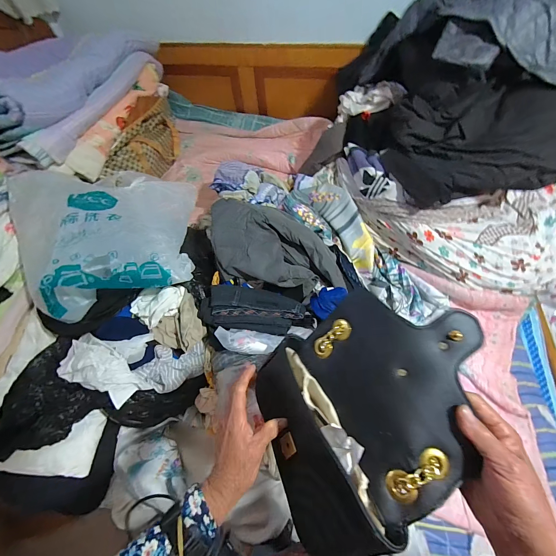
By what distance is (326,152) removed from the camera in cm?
110.8

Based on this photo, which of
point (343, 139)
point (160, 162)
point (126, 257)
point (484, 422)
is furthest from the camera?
point (160, 162)

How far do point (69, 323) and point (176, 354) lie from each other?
0.316 metres

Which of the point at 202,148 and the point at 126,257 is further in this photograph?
the point at 202,148

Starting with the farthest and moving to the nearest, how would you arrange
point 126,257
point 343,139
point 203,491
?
point 343,139
point 126,257
point 203,491

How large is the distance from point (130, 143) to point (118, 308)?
30.96 inches

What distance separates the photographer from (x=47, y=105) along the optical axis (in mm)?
876

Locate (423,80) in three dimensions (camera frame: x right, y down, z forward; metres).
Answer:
(0.449, -0.608, 0.854)

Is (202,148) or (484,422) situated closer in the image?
(484,422)

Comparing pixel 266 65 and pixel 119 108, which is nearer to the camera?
pixel 119 108

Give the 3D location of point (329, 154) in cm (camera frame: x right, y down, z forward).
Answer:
(20.4, -48.6, 109.1)

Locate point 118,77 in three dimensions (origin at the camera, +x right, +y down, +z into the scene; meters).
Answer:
(-0.636, -0.802, 1.109)

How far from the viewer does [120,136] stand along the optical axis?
44.35 inches

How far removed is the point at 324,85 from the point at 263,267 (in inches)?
50.57

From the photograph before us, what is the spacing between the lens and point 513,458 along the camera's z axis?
24.2 cm

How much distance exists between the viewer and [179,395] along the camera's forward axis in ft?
2.413

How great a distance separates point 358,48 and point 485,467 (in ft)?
5.591

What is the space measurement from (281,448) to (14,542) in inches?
55.24

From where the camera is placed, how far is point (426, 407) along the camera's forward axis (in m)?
0.280

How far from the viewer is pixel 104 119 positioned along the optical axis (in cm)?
107.3

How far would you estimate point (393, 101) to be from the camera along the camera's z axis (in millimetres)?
921

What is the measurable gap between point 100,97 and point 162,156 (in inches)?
12.99

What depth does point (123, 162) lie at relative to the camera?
1.172 meters
